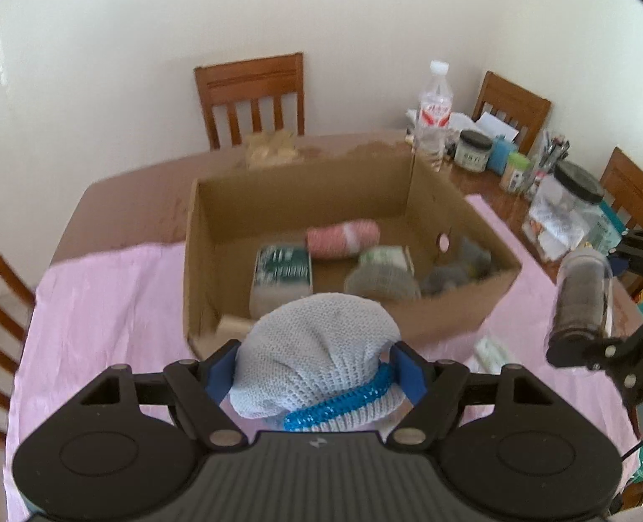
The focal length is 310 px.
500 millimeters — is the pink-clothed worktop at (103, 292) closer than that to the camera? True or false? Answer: True
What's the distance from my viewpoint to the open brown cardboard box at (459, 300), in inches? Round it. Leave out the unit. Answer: 9
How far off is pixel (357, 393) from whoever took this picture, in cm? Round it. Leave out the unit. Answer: 12
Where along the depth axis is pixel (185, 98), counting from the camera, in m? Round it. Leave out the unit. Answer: 0.92
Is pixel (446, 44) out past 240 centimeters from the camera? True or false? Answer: False
